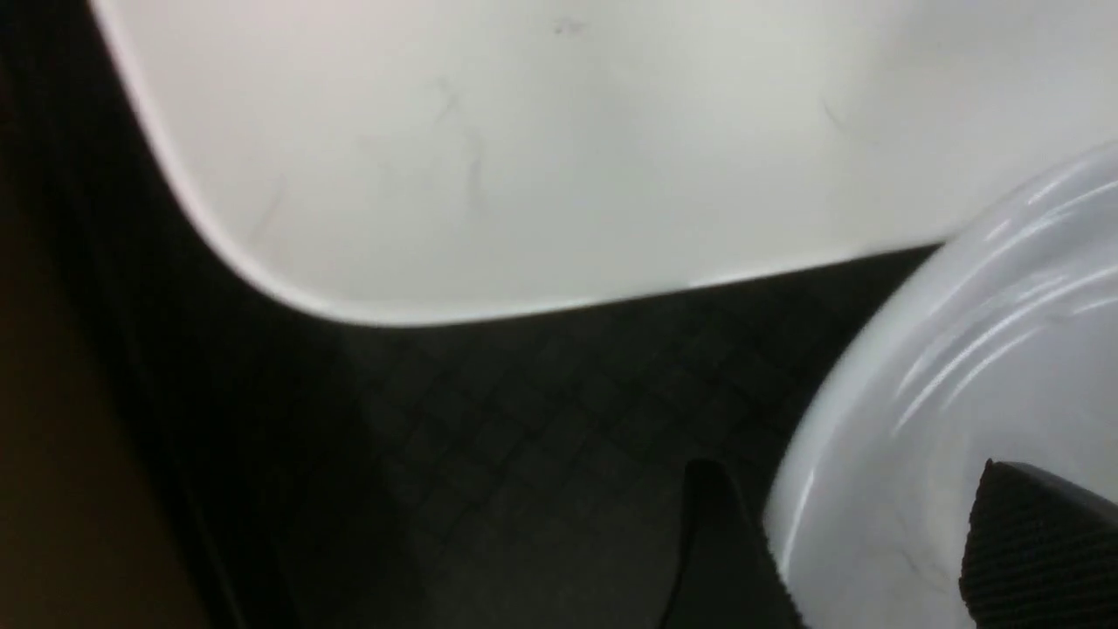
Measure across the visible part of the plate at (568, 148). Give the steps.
Physical span ≈ 14.3 cm
Edge pixels: (160, 162), (1053, 162)
Apparent span = 1053 - 160 = 893 px
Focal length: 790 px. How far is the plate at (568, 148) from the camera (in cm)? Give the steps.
Depth = focal length · physical span / apparent span = 790 · 14.3 / 893 = 12.7 cm
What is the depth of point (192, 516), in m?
0.169
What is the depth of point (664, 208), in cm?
13.6
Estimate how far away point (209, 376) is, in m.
0.163
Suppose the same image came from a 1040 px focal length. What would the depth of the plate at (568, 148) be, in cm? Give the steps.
Depth = focal length · physical span / apparent span = 1040 · 14.3 / 893 = 16.7 cm
